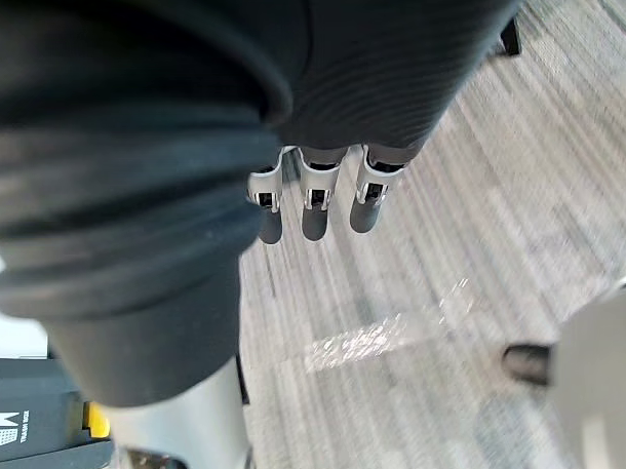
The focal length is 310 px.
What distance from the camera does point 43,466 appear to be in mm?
615

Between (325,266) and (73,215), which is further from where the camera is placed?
(325,266)

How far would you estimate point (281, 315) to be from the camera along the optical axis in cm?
68.2

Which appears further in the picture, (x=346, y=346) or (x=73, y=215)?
(x=346, y=346)

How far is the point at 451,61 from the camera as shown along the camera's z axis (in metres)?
0.06

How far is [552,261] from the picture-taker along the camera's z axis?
51.0cm

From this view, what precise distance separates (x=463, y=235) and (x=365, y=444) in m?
0.41

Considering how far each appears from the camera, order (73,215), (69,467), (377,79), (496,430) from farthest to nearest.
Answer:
(69,467), (496,430), (377,79), (73,215)

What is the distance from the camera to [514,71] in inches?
24.47

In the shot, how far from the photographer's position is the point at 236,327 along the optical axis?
6.5 cm

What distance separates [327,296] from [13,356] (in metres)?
0.72

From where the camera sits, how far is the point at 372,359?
0.57 metres

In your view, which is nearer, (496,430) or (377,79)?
(377,79)

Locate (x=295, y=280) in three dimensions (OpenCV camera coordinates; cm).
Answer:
(-4.2, 10.5, 68.8)

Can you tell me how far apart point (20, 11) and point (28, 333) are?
1019 mm

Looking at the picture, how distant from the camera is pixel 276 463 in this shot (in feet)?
1.98

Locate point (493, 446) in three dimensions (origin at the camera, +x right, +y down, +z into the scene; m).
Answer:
(0.278, 0.329, 0.473)

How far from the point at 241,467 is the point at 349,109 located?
85 mm

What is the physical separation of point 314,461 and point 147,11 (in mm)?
705

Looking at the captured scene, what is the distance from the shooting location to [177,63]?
4.4 cm

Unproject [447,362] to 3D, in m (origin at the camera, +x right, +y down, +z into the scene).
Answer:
(0.228, 0.219, 0.527)

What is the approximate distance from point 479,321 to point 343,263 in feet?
0.86

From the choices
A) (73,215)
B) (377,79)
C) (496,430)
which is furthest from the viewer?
(496,430)
